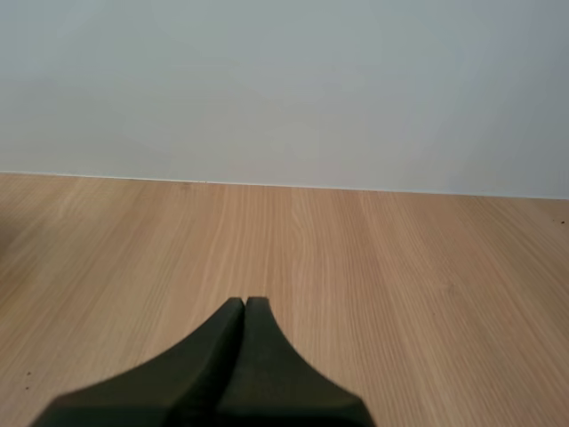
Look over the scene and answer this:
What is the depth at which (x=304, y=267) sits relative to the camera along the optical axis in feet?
1.036

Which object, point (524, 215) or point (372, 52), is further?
point (524, 215)

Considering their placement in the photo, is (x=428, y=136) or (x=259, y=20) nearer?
(x=259, y=20)

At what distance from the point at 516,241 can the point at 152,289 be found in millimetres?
367

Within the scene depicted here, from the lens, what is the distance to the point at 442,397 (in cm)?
22.2

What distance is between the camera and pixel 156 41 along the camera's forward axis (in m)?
0.336

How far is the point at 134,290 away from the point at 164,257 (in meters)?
0.043

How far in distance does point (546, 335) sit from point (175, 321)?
0.942 feet

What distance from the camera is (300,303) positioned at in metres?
0.281

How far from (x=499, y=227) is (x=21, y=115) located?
549 millimetres

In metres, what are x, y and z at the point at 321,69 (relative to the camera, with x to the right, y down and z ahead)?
(0.036, -0.151, 0.351)

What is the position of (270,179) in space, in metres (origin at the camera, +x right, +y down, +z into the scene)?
(-0.020, -0.047, 0.427)

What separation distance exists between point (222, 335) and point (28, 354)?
22.7cm

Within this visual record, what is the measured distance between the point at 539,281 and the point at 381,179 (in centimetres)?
19.2

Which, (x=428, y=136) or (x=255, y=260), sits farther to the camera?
(x=428, y=136)

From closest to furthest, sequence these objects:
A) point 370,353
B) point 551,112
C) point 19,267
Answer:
point 370,353
point 19,267
point 551,112

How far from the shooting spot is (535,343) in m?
0.260

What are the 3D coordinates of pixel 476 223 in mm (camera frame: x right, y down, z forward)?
(215, 7, 388)

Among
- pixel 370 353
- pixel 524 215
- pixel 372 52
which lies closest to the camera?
pixel 370 353

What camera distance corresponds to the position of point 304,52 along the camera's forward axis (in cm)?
34.2

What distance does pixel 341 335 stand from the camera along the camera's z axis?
25.7 centimetres

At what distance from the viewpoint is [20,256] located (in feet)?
1.009

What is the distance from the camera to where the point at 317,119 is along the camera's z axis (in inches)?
15.05
